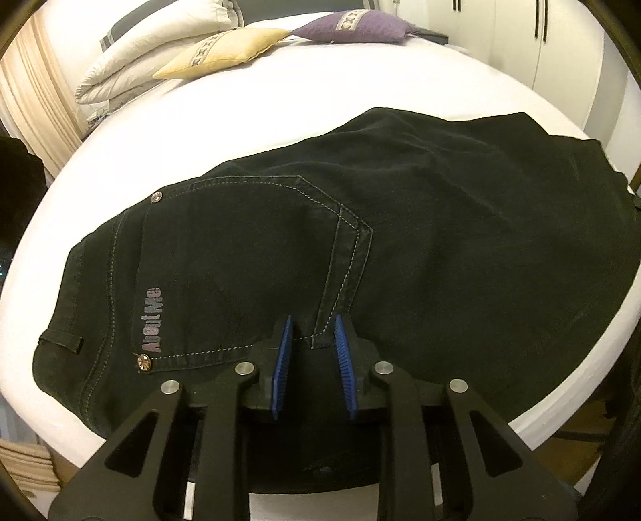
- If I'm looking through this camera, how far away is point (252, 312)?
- Point (252, 312) is at a depth of 12.7 cm.
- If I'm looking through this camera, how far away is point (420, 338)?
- Point (420, 338) is at a depth of 11.2 cm.
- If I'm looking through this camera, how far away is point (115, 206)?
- Point (115, 206) is at a depth of 27.1 cm.
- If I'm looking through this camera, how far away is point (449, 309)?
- Point (449, 309) is at a depth of 11.7 cm.
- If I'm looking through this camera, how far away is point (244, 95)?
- Point (244, 95) is at a depth of 39.2 cm.
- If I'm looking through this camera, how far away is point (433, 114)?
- Point (433, 114) is at a depth of 26.2 cm.
